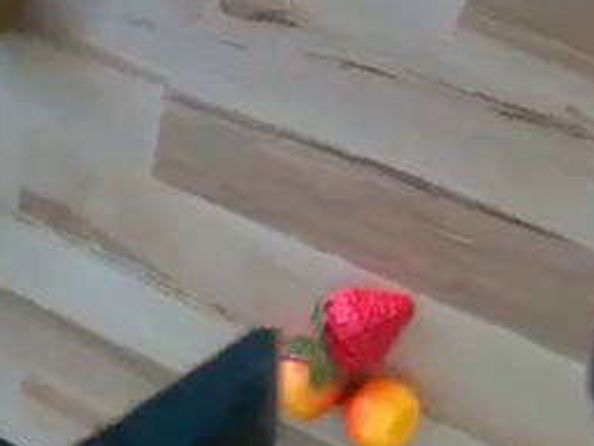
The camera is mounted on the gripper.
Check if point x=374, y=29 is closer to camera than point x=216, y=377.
nope

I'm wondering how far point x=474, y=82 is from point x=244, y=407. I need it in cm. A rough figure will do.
19 centimetres

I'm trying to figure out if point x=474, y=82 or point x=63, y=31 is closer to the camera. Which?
point x=474, y=82

